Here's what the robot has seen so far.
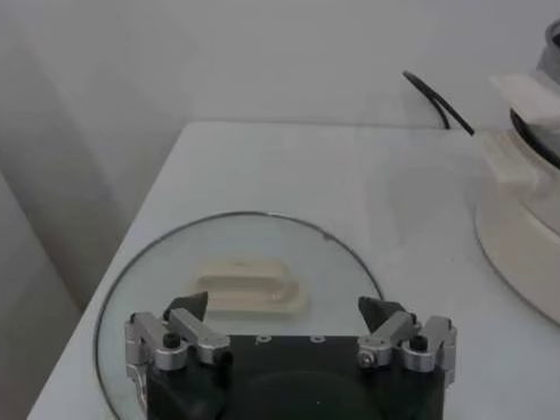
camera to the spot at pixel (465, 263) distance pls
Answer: Roughly 42.7 centimeters.
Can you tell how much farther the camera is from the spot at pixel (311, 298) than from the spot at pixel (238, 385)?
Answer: Roughly 24.7 centimeters.
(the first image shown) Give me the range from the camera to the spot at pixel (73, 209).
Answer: Roughly 80.6 centimeters.
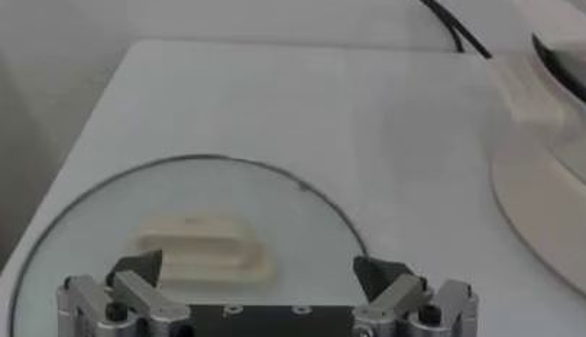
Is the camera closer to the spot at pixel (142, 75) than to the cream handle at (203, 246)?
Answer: No.
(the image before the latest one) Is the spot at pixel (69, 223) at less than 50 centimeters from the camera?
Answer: No.
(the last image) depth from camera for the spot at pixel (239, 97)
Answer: Roughly 55.9 centimeters.
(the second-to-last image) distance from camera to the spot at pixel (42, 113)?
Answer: Roughly 66.4 centimeters.
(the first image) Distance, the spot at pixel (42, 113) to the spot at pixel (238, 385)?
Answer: Roughly 71.6 centimeters.
